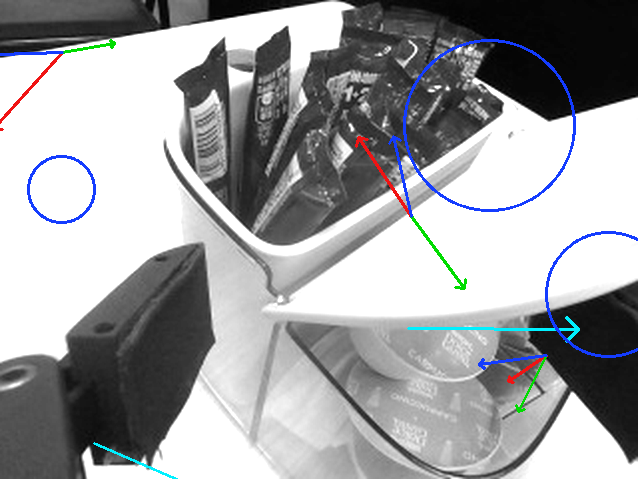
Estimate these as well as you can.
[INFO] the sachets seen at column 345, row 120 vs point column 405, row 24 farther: point column 405, row 24
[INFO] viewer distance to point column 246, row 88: 15.4 cm
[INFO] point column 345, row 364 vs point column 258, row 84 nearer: point column 258, row 84
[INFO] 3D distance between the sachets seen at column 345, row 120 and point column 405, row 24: 8.2 cm
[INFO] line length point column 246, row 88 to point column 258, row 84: 1.2 cm
